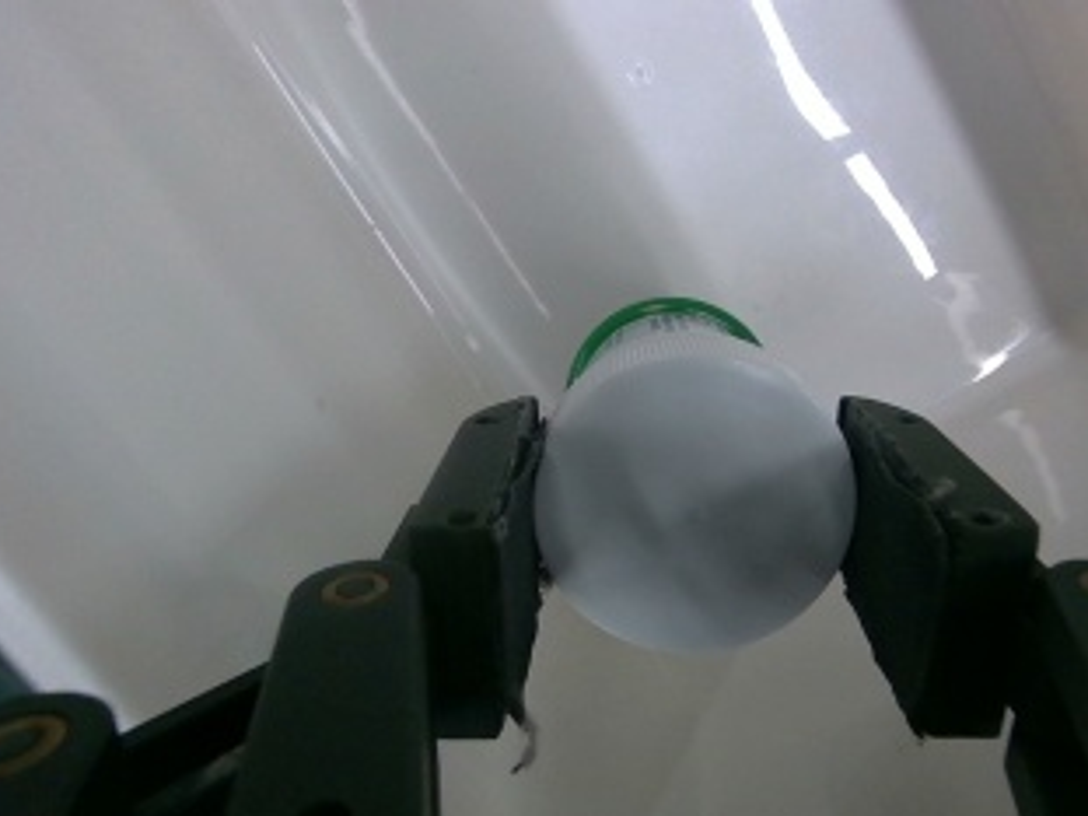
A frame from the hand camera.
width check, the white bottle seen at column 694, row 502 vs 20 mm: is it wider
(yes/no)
yes
